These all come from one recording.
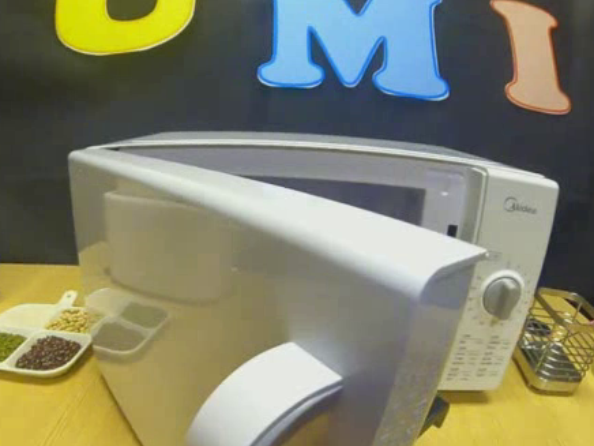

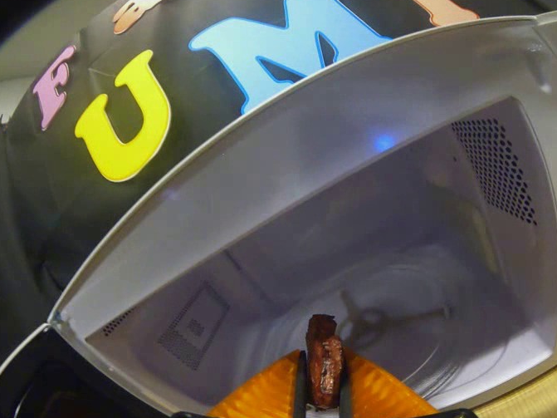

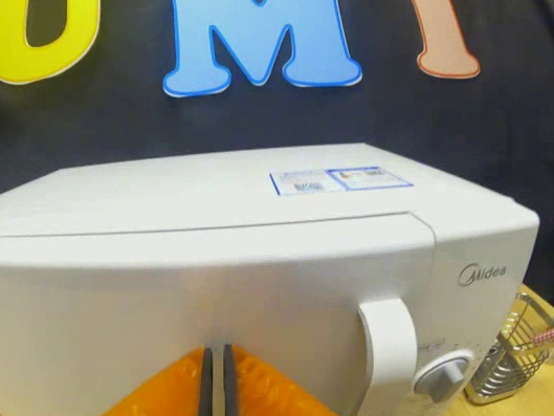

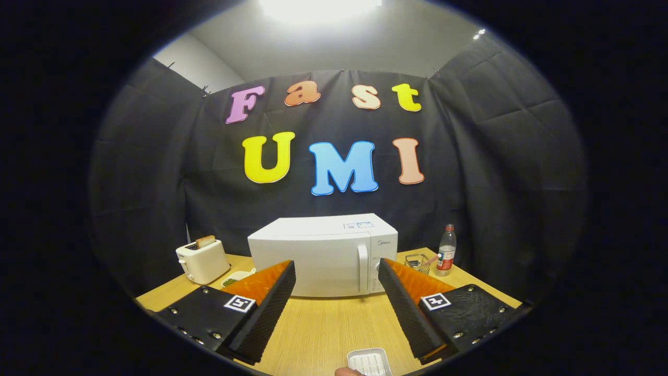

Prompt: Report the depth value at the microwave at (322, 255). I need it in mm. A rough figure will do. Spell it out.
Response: four hundred one millimetres

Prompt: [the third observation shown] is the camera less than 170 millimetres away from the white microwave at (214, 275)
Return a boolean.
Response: true

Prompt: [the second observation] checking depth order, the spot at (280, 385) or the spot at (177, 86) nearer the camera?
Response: the spot at (280, 385)

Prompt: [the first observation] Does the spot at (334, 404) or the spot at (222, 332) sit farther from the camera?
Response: the spot at (222, 332)

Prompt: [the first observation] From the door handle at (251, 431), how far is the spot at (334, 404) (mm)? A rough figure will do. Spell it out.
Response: twenty-five millimetres

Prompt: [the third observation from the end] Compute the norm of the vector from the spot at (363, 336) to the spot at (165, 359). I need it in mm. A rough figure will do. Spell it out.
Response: one hundred seventy-one millimetres

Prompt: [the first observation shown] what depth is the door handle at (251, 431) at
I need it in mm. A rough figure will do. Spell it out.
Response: ninety-eight millimetres

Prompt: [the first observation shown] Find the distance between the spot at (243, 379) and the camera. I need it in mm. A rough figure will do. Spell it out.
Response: one hundred thirteen millimetres

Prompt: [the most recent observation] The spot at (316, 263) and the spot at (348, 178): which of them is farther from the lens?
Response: the spot at (348, 178)

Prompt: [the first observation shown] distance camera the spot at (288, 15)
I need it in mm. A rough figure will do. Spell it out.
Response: seven hundred thirty-nine millimetres

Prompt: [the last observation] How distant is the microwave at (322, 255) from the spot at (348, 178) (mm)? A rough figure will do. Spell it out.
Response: five hundred fifty millimetres

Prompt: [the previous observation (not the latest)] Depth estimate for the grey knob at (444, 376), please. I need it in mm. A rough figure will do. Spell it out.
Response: one hundred fifty-six millimetres

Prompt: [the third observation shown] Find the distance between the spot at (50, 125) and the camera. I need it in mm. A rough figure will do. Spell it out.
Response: five hundred nineteen millimetres

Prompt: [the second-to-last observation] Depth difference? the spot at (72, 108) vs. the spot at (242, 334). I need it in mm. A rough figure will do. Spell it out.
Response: three hundred eighty-three millimetres

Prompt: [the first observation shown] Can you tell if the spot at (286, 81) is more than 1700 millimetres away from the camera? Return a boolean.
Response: false

